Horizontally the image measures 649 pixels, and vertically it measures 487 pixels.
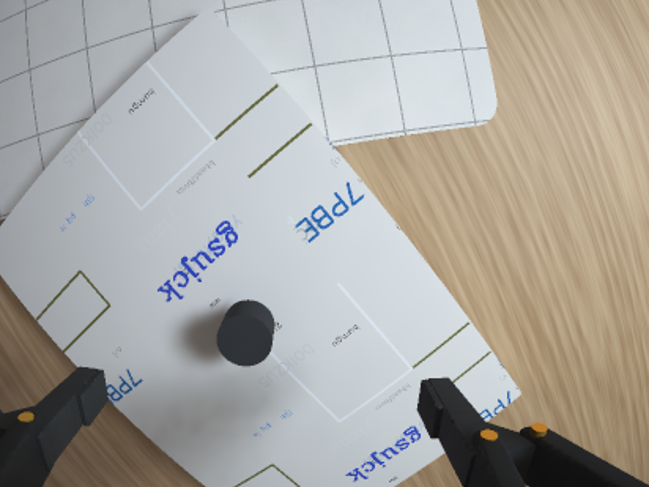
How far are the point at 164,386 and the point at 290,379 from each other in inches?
2.38

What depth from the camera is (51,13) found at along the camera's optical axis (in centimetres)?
15.8

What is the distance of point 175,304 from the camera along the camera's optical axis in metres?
0.18

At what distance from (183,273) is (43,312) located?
0.259 feet

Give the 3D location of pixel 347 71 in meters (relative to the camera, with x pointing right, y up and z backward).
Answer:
(0.010, 0.073, -0.174)

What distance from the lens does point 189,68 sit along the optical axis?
16.1cm

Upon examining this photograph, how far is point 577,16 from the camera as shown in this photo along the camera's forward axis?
0.17 m

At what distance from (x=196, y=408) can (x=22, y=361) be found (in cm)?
10.6

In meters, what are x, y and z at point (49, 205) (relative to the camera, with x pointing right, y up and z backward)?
(-0.124, 0.017, -0.168)

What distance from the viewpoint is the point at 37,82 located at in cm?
16.4

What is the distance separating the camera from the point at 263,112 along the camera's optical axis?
16.7 cm

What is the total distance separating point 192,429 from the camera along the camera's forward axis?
0.633 feet

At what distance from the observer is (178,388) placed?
188 mm
